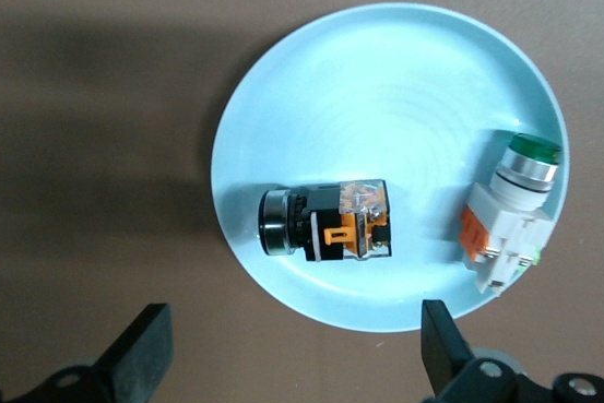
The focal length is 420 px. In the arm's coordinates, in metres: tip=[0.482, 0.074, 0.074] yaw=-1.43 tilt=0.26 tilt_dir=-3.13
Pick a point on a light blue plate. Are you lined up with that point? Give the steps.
Light blue plate: pixel (411, 96)
Spot straight below the gripper: (308, 239)
Error right in the picture ≈ 0.054 m
Error up in the picture ≈ 0.065 m
Picture right, in the arm's axes = (cos(yaw), sin(yaw)) = (cos(-1.43), sin(-1.43)) = (0.140, -0.990)
Picture up, in the arm's axes = (-sin(yaw), cos(yaw)) = (0.990, 0.140)
Move = error right × picture right + error up × picture up = 0.054 × (0.140, -0.990) + 0.065 × (0.990, 0.140) = (0.072, -0.044) m
Target = tip + move = (0.482, 0.074) + (0.072, -0.044) = (0.554, 0.030) m
Distance to move = √(0.072² + (-0.044)²) = 0.084 m
Lined up (within 0.02 m)? 0.084 ≥ 0.02, so no
